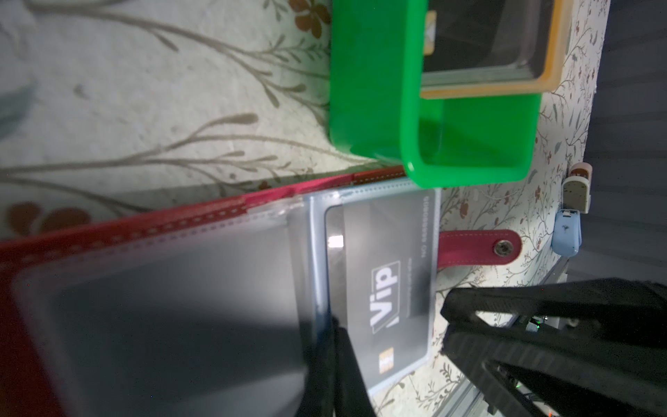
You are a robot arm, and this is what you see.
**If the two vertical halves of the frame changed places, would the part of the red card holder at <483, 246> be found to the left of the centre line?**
Yes

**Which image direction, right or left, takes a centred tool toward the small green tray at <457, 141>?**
Right

